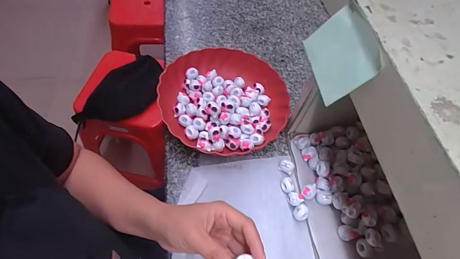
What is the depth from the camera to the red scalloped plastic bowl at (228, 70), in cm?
51.9
